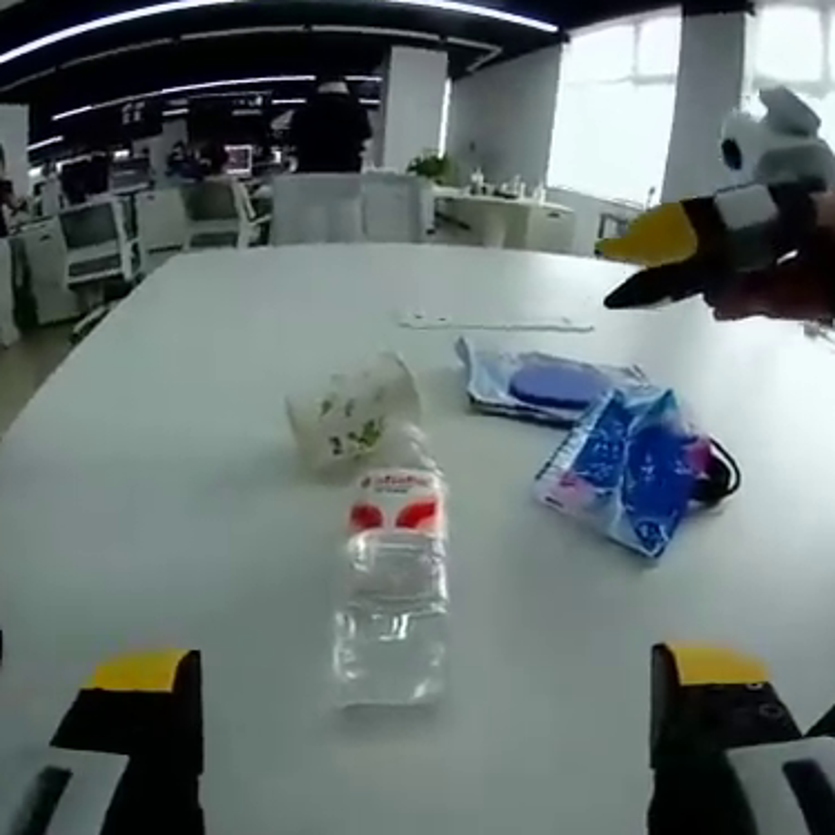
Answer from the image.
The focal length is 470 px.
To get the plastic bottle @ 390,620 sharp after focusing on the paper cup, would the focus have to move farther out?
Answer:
no
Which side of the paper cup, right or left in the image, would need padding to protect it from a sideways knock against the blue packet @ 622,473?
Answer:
right
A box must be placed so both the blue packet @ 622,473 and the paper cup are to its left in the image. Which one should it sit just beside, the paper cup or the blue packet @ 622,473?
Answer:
the blue packet
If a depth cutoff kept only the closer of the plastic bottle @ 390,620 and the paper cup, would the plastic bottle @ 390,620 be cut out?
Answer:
no
